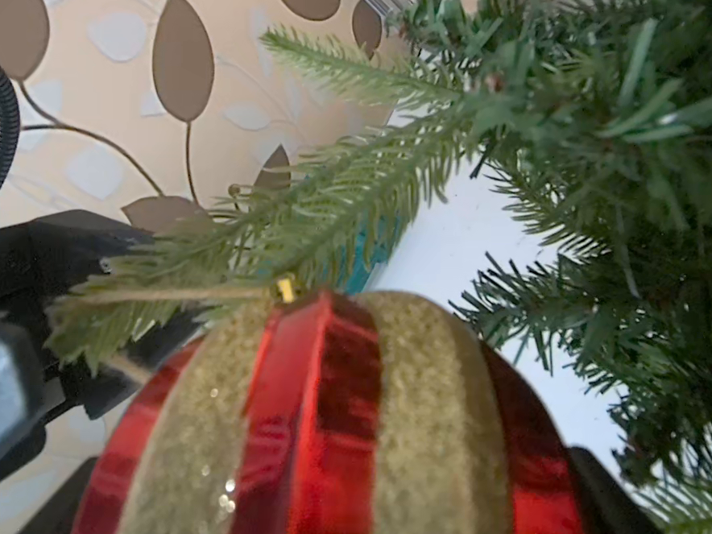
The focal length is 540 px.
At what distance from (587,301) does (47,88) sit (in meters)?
0.62

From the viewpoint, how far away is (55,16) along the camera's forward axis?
0.57 metres

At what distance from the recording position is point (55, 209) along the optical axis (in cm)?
61.6

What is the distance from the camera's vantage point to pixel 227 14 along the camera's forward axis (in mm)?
682

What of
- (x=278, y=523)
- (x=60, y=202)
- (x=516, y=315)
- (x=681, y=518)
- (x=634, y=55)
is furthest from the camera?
(x=60, y=202)

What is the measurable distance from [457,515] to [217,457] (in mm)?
30

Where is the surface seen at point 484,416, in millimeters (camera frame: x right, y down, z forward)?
(17, 18, 78)

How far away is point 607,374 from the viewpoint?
0.18m

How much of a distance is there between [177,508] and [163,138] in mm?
670

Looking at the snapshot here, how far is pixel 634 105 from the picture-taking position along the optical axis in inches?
3.80

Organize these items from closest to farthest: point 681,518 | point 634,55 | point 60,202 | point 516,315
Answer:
1. point 634,55
2. point 681,518
3. point 516,315
4. point 60,202

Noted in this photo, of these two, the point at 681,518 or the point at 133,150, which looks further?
the point at 133,150

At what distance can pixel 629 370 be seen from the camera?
166 millimetres

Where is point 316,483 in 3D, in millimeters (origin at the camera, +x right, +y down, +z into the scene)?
(-5, 23, 67)

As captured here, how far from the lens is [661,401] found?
0.522 feet

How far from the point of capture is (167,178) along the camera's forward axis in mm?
686

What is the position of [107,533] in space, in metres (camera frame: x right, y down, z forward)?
(-0.031, 0.030, 0.069)

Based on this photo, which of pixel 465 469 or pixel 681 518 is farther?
pixel 681 518

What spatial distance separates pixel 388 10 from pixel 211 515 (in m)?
0.84

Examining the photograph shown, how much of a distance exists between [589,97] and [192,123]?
66.2 cm

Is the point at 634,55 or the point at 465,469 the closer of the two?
the point at 465,469

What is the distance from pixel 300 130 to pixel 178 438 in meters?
0.75

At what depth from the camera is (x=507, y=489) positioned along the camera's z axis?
73 mm
